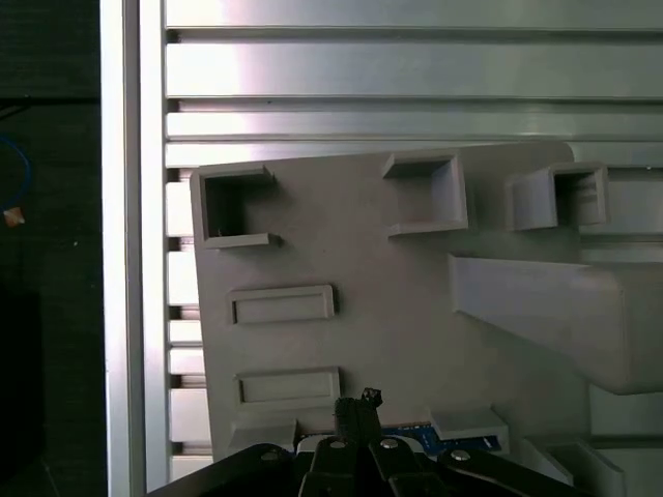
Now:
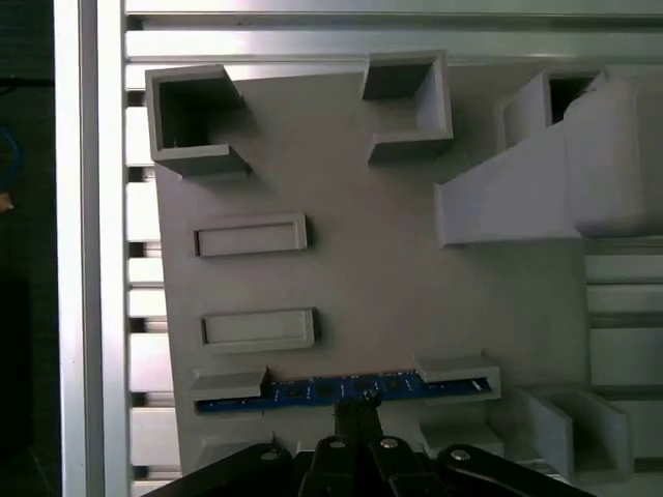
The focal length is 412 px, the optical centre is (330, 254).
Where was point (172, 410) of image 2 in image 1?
[209, 458]
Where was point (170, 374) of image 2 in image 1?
[207, 426]
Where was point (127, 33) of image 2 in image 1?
[168, 115]
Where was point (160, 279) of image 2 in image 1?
[197, 339]
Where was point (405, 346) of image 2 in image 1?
[422, 401]
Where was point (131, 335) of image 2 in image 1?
[171, 391]
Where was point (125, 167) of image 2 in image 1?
[166, 237]
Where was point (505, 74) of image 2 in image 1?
[513, 154]
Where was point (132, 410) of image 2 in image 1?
[172, 458]
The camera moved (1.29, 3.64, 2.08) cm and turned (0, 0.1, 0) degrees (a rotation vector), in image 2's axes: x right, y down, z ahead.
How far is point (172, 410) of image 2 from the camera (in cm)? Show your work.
In image 1: (209, 458)
Lens distortion: small
With the camera's turn undone = (209, 458) rotated by (0, -0.1, 0) degrees = (208, 458)
Shift in y = 458 - 410 = 48 px
Pixels from centre = 458 - 254 = 204 px
Depth = (focal length × move down - pixels from centre × move ahead) / shift = (412 × 3.64 - 204 × 2.08) / 48 = (1499.68 - 424.32) / 48 = 1075.36 / 48 = 22.4 cm
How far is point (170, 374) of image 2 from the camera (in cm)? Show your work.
In image 1: (207, 426)
Lens distortion: small
With the camera's turn undone = (207, 426) rotated by (0, -0.1, 0) degrees = (206, 426)
Shift in y = 426 - 374 = 52 px
Pixels from centre = 426 - 254 = 172 px
Depth = (focal length × move down - pixels from centre × move ahead) / shift = (412 × 3.64 - 172 × 2.08) / 52 = (1499.68 - 357.76) / 52 = 1141.92 / 52 = 22.0 cm
